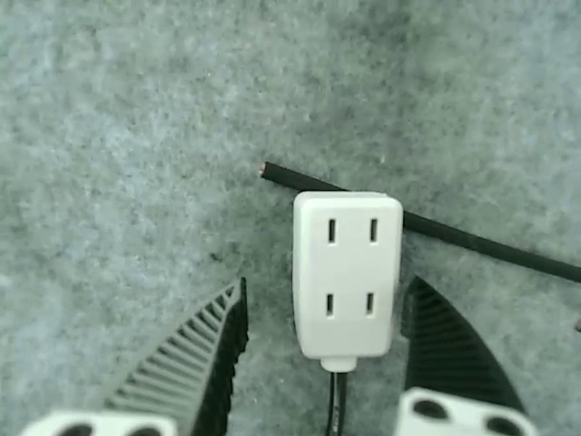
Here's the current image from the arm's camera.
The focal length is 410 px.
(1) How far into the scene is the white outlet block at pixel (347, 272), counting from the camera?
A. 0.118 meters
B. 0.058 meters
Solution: A
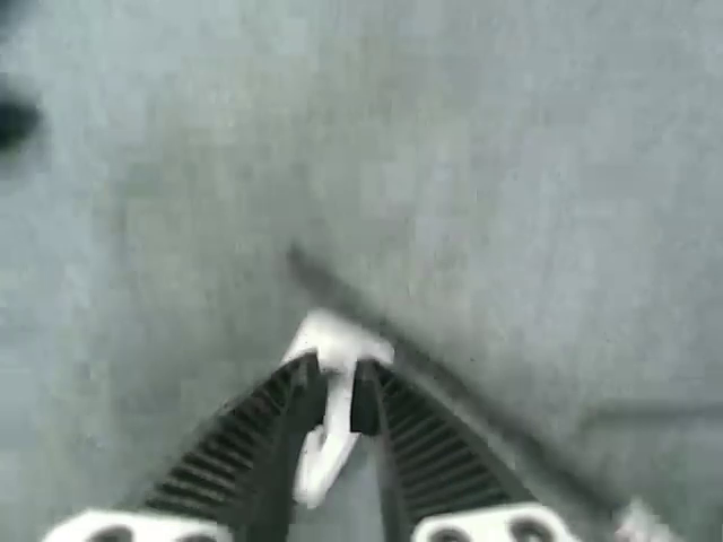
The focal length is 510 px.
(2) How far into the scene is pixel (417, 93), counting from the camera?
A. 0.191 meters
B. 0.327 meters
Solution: A
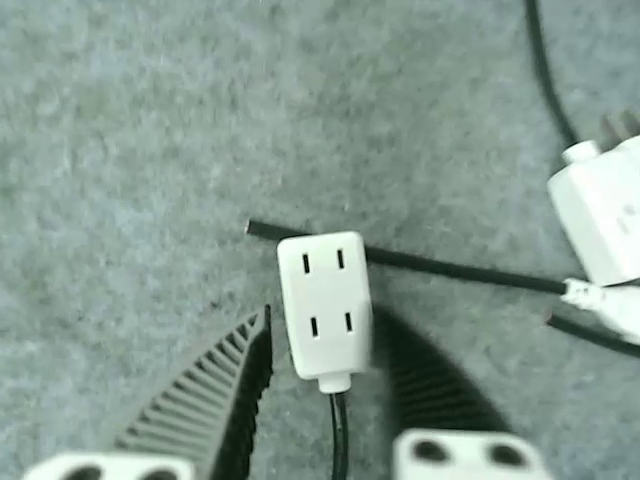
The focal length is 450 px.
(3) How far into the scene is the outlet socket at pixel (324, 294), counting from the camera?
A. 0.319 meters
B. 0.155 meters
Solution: B
